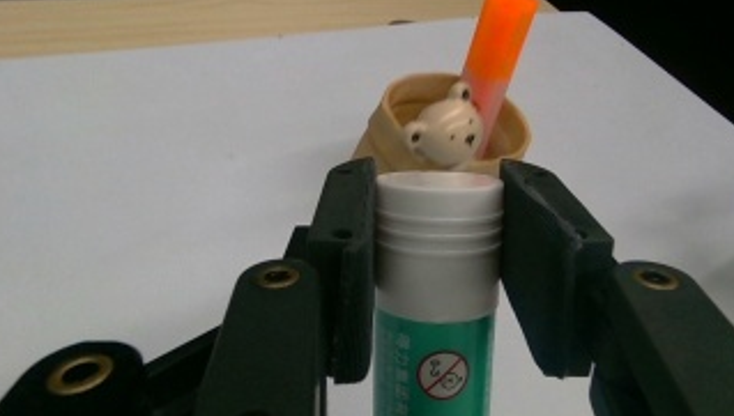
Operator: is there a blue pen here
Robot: no
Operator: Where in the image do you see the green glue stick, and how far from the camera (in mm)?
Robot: (436, 311), 93 mm
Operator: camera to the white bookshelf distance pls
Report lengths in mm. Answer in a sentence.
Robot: This image doesn't seem to have a white bookshelf in it.
